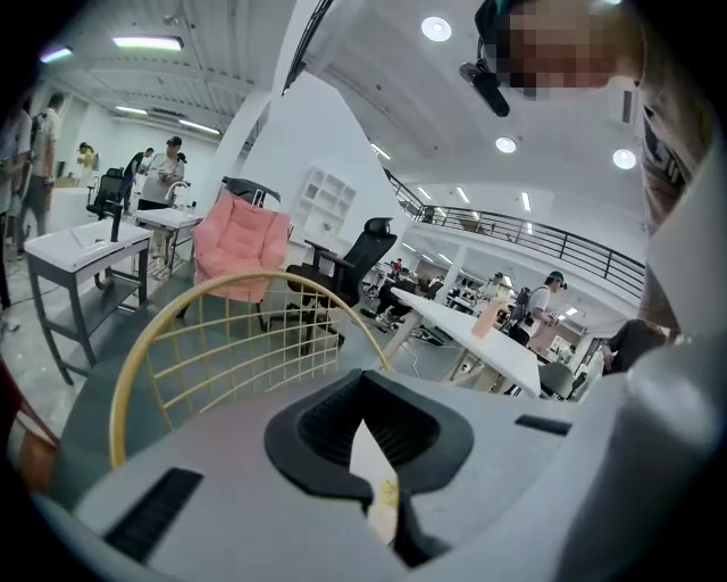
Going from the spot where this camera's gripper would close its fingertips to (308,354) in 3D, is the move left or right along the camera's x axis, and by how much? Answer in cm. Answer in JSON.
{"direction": "left", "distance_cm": 39.5}

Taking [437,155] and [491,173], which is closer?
[491,173]

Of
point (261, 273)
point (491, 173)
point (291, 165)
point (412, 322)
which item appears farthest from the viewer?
point (491, 173)

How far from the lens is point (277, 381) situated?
85.5cm

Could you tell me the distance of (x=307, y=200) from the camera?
2790 mm

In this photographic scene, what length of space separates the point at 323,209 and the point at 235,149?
179.1 centimetres

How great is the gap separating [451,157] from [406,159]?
2.046m

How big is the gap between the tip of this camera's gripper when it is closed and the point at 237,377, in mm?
1024

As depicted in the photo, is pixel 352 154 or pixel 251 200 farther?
pixel 352 154

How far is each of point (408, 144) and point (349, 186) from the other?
4.894 metres

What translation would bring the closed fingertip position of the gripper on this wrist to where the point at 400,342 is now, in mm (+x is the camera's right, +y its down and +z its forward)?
(148, 168, 554)

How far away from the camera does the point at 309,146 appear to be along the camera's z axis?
8.026ft

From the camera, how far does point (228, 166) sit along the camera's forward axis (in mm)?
1494

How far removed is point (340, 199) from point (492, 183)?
18.713ft

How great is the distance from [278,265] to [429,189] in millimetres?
8770

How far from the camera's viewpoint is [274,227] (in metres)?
1.345

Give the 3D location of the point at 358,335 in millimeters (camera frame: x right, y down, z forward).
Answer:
(-36, 519, 1811)

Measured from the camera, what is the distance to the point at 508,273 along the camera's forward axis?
4.942m

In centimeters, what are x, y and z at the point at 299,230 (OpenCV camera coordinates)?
(-95.6, -89.0, 246.5)

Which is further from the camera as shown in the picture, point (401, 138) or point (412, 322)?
point (401, 138)

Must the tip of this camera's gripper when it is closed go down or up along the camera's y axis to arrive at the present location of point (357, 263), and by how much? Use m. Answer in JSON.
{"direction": "up", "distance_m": 0.257}

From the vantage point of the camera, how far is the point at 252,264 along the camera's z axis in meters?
1.076

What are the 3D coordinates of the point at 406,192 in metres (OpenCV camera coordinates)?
(1.800, -3.878, 6.300)

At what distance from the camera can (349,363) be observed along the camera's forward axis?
4.300ft

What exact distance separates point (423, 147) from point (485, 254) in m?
4.702

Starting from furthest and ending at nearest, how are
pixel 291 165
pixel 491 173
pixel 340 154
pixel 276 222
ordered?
1. pixel 491 173
2. pixel 340 154
3. pixel 291 165
4. pixel 276 222

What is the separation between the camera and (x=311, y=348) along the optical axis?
126.2cm
